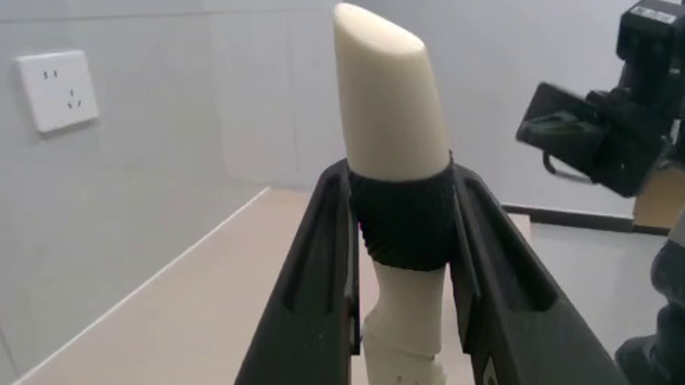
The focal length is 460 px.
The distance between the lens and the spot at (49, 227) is 0.570 m.
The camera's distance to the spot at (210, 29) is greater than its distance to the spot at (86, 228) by 0.199 m.
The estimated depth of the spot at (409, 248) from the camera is 0.102 m.
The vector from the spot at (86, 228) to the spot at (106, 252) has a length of 0.055 m.
